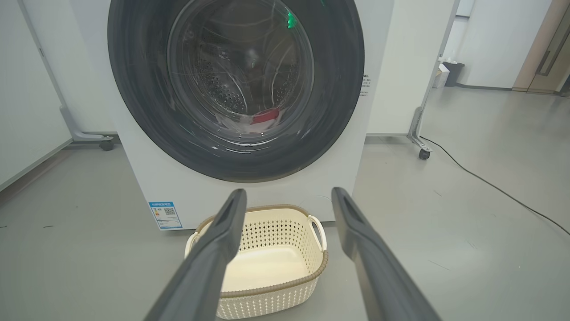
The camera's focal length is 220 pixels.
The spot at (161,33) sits 388 mm from the camera.
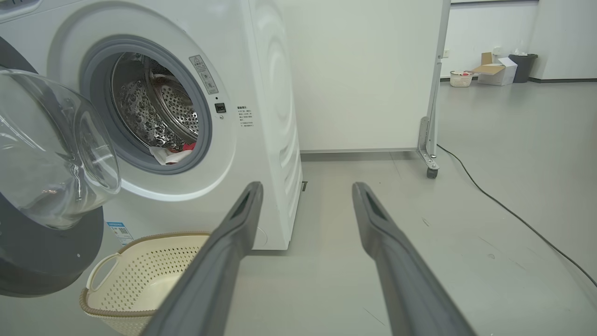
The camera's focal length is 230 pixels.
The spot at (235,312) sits 586 mm from the camera.
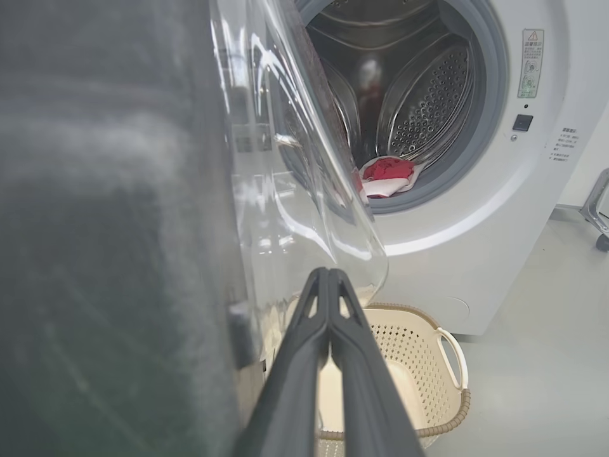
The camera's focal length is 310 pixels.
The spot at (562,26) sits 330 mm from the camera.
